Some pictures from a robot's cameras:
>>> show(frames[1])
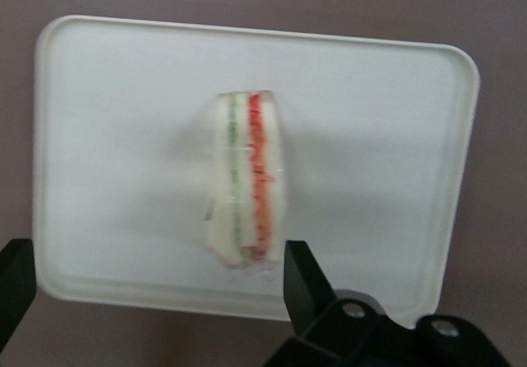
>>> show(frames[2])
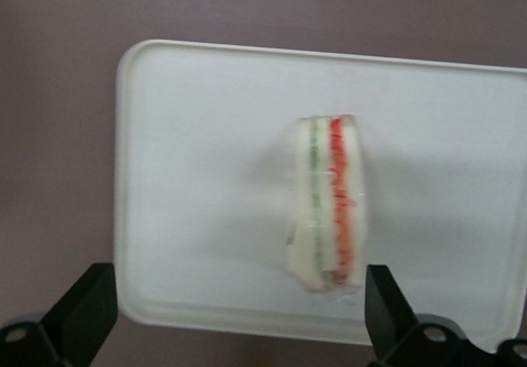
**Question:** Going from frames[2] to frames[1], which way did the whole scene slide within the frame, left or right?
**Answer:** Left

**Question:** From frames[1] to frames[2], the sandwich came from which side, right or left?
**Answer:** Left

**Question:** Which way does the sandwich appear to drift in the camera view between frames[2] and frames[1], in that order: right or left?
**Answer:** Left

